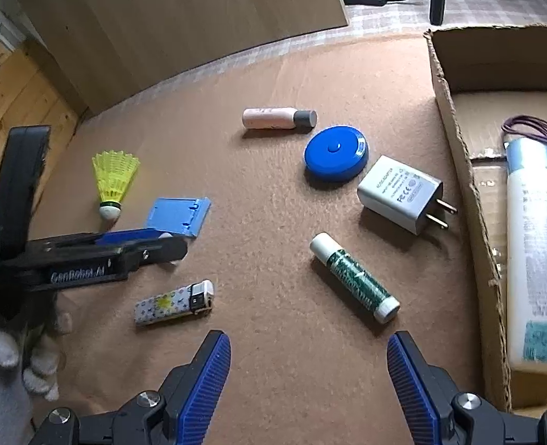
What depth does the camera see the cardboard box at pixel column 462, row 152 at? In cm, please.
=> 14.4 cm.
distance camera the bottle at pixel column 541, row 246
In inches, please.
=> 4.7 in.
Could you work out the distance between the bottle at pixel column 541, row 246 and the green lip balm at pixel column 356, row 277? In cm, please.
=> 10.8 cm.
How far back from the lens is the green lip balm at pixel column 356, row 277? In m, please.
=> 0.182 m.
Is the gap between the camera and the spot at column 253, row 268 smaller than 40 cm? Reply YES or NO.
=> YES.
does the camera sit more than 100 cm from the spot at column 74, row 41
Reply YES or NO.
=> NO.
